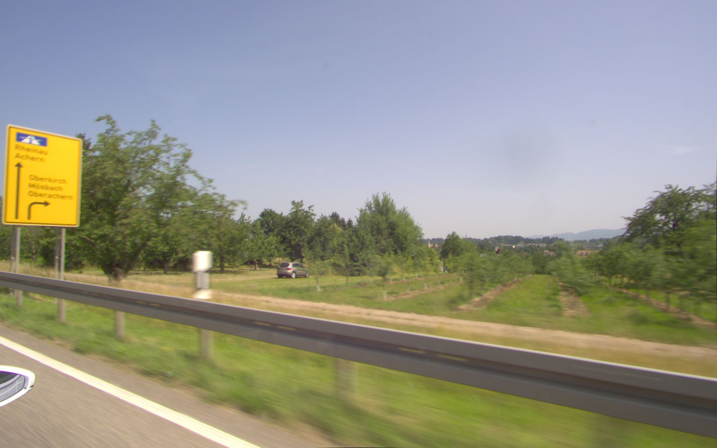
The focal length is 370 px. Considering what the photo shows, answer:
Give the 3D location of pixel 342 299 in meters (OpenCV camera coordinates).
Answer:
(-0.93, 3.65, 20.32)

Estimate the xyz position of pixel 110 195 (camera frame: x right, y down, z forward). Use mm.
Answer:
(-9639, -1324, 14229)

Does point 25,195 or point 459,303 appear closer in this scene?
point 25,195

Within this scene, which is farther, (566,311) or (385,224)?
(385,224)

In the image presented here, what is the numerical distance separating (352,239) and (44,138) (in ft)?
114

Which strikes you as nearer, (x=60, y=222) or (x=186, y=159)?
(x=60, y=222)

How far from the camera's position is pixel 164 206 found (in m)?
13.8

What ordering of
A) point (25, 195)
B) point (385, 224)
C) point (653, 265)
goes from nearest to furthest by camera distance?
point (25, 195), point (653, 265), point (385, 224)

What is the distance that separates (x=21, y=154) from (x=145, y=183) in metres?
6.40

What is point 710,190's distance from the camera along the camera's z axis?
125ft

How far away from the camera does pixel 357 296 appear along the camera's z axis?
863 inches

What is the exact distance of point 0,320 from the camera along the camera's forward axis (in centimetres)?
654

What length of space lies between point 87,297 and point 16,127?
794 cm

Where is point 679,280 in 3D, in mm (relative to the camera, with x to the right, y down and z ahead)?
(12551, 1892, 14351)

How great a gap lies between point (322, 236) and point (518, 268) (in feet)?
87.6

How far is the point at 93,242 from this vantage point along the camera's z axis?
548 inches

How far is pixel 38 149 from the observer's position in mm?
10596

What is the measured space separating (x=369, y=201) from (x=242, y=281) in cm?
3339

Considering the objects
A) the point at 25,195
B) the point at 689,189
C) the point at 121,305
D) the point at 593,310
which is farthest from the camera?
the point at 689,189

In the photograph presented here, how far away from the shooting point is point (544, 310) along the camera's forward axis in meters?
19.3

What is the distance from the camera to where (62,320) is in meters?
6.30

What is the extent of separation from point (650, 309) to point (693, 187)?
2716 centimetres

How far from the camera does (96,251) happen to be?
46.7 ft
